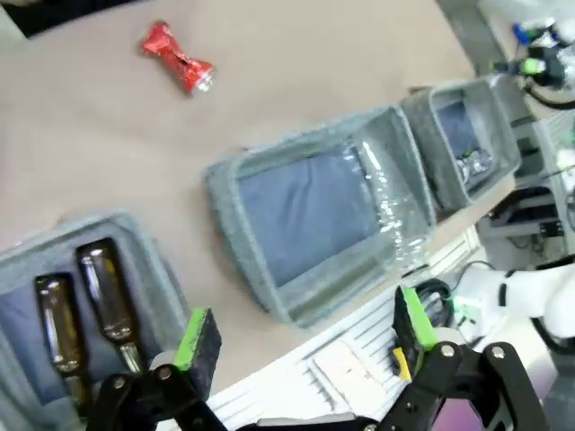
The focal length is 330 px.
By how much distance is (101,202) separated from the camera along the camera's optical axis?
1.204 feet

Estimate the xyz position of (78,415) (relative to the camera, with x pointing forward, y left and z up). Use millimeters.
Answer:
(303, 270, -251)

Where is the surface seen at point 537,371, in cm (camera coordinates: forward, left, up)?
(78.2, -84.5, -51.1)

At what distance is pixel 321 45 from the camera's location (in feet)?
1.721

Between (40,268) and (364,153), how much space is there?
0.494m

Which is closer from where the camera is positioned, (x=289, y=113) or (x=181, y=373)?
(x=181, y=373)

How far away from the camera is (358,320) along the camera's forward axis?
2.163 feet

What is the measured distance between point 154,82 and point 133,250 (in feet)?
0.766

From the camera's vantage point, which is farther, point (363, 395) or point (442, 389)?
point (363, 395)

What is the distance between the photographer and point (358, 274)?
1.490ft

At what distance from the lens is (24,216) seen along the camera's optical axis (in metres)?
0.320

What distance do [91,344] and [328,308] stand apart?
30.7 cm

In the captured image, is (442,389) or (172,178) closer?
(442,389)

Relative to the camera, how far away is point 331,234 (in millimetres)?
486

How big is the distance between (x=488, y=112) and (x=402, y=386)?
693 millimetres

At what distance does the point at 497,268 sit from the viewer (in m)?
1.875

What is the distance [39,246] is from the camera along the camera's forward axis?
27.8cm
